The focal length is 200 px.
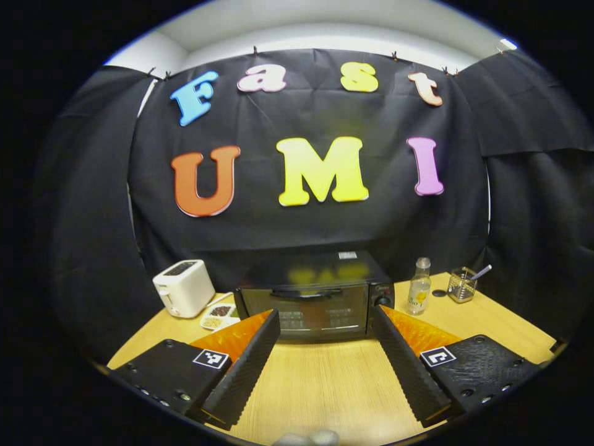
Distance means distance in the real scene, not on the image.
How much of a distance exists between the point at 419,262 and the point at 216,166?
0.758 meters

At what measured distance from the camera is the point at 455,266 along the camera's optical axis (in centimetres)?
69.7

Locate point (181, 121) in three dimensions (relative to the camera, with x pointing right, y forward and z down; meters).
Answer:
(-0.543, 0.664, -0.509)

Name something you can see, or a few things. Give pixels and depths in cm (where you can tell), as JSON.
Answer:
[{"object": "bottle", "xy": [419, 286], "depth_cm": 39.0}, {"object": "table", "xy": [330, 384]}, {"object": "electric oven", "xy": [314, 297], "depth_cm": 34.1}, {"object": "white toaster", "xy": [183, 288], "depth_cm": 47.2}]

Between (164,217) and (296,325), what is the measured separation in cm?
69.7

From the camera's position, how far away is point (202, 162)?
685 mm

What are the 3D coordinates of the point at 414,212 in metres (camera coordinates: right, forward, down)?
(0.461, 0.678, -0.052)

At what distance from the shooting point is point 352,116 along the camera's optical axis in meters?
0.669

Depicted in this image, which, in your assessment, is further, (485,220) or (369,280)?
(485,220)

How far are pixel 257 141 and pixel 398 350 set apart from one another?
77.5 centimetres

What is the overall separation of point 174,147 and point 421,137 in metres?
1.050

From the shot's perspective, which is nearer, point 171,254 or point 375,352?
point 375,352

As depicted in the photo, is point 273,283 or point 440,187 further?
point 440,187

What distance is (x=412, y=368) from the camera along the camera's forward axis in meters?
0.054

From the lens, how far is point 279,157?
688 mm

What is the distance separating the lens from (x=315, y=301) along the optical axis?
348 mm

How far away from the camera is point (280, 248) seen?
0.704 meters

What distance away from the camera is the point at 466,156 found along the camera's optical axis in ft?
2.056
